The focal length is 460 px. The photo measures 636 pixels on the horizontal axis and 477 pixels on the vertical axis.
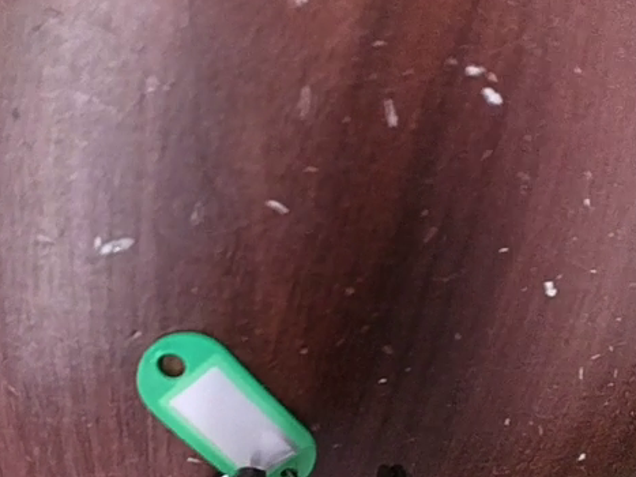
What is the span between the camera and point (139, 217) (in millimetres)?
85

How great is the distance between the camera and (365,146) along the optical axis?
0.090 m

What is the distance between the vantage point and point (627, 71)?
0.096 m

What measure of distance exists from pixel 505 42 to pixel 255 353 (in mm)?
87

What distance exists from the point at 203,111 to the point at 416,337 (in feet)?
0.219

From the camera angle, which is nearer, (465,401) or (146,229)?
(146,229)

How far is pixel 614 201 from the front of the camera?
0.104m

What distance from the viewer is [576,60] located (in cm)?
9.3

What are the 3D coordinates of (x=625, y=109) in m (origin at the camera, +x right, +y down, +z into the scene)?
(0.080, -0.033, 0.099)

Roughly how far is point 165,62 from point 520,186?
0.261 feet

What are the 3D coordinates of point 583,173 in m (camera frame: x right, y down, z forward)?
(0.065, -0.016, 0.101)

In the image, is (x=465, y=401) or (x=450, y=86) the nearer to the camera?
(x=450, y=86)

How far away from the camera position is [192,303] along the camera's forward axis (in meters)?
0.091

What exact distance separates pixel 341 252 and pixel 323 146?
2.2cm

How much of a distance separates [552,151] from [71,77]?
0.342 ft

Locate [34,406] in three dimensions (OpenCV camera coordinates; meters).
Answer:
(-0.067, 0.040, 0.090)

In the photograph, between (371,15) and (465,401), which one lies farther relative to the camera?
(465,401)

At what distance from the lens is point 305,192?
90 mm

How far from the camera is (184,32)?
0.256 feet

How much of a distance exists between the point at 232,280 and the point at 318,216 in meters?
0.021

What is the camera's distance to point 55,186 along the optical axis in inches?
3.16
